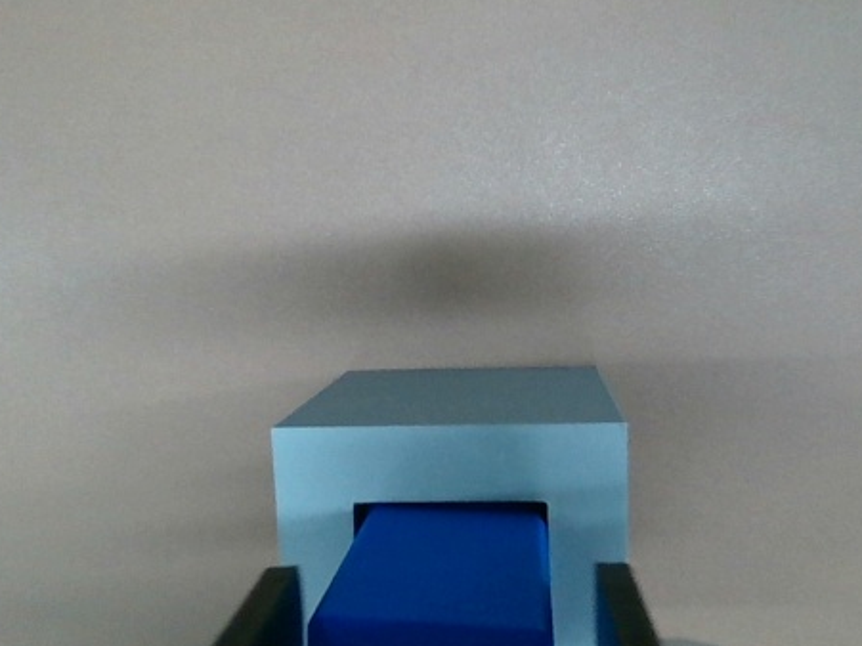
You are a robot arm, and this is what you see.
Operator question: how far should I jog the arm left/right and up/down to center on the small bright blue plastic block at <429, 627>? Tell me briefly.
Translate 0.3 centimeters left and 0.1 centimeters down.
